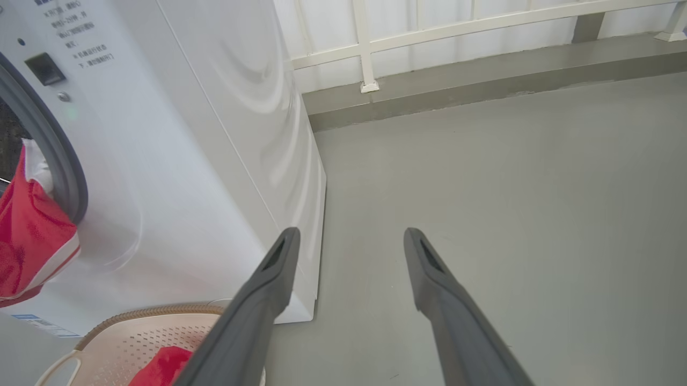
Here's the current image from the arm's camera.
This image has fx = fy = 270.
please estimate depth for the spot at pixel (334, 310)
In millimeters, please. ~481 millimeters
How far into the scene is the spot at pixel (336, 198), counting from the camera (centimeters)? ~72.0 centimeters
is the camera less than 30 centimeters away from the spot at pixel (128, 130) yes
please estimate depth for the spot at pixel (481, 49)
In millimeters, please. ~1065 millimeters
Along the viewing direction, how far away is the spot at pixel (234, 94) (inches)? ~11.8 inches
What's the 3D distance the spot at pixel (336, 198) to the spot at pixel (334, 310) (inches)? ~12.3 inches
